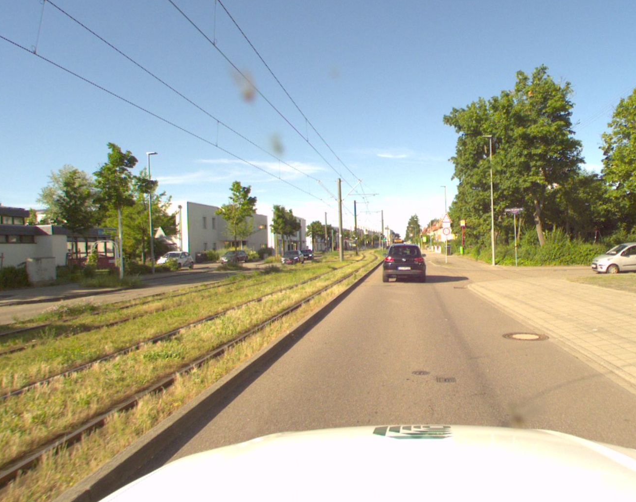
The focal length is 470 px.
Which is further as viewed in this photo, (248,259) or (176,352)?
(248,259)

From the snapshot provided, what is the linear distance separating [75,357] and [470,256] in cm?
3593

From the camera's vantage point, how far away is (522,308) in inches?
423

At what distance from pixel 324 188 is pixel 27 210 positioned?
41.7m

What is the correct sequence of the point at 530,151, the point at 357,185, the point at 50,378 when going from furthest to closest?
the point at 357,185 > the point at 530,151 > the point at 50,378

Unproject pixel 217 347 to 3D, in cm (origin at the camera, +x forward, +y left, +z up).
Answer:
(786, 146, -149)

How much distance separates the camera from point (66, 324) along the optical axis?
1132cm

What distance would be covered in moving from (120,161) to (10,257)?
19692mm

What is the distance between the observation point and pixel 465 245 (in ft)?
163

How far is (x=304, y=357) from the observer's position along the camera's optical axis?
6866 mm

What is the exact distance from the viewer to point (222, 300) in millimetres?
14398

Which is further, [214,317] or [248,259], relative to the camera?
[248,259]

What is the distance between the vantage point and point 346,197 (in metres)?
40.9

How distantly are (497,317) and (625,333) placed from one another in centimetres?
297

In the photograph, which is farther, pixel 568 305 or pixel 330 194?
pixel 330 194

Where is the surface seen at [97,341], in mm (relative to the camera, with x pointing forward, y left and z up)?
(8864, 3565, -1504)

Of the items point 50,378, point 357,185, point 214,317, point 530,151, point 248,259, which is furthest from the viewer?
point 248,259

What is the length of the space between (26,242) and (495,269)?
36.0 m

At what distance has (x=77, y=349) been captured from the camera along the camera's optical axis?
7699mm

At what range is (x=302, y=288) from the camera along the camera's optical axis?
17472 millimetres

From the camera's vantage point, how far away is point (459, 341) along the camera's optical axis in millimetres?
7269

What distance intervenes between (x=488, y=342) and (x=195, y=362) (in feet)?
14.3

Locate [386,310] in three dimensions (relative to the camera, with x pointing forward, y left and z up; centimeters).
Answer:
(1148, -176, -143)
